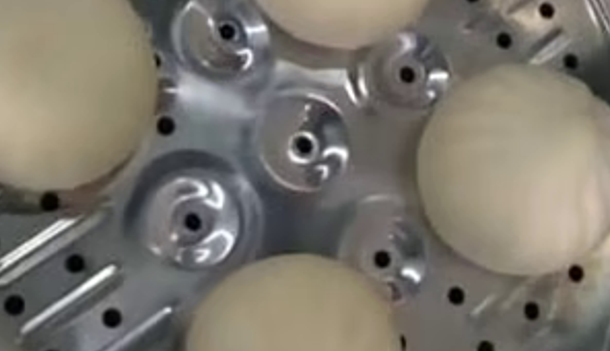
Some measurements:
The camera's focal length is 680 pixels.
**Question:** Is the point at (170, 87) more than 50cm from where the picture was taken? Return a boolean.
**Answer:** false

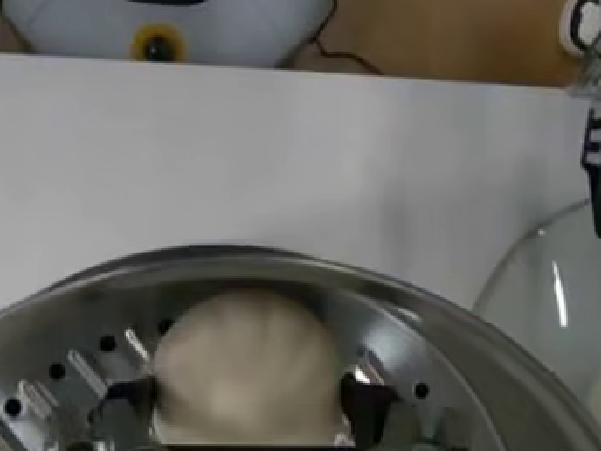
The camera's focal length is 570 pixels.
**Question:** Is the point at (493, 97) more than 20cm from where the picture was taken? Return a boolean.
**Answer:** true

